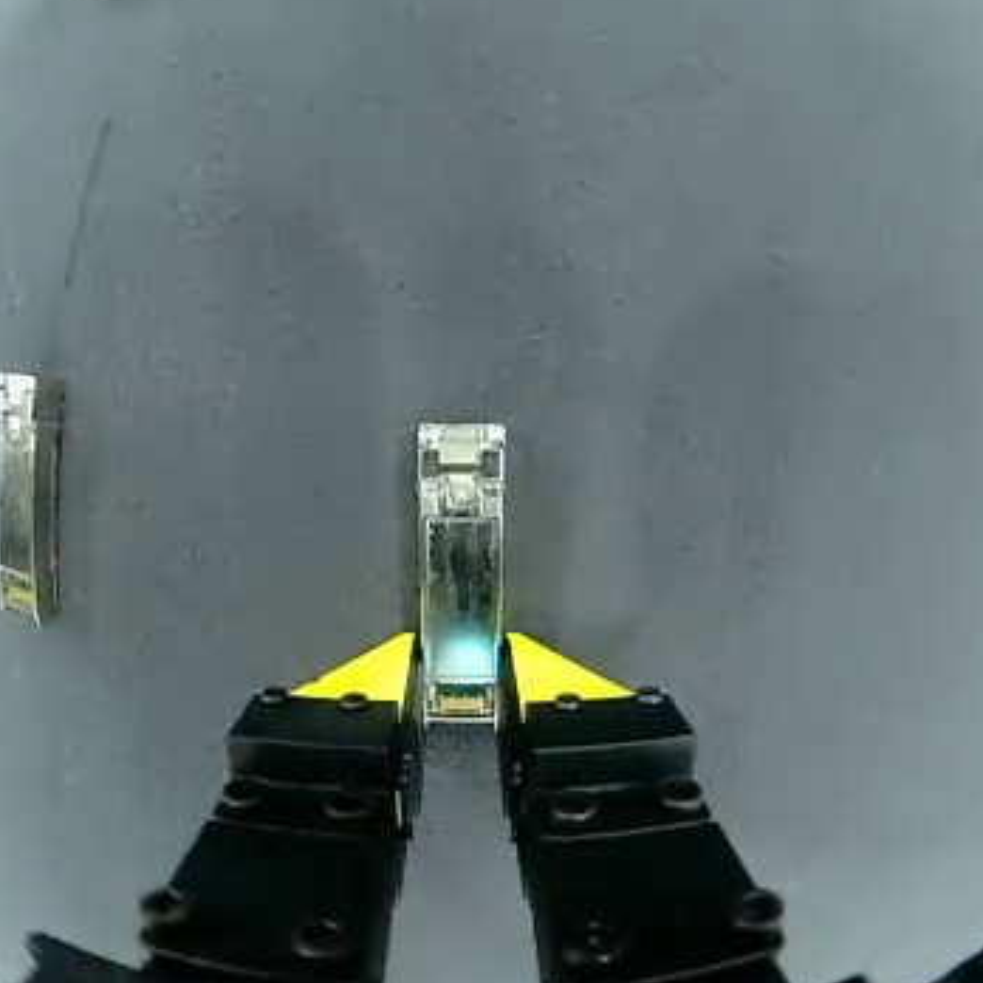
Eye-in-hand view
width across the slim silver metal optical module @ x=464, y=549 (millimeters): 15
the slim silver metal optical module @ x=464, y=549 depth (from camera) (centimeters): 10.4
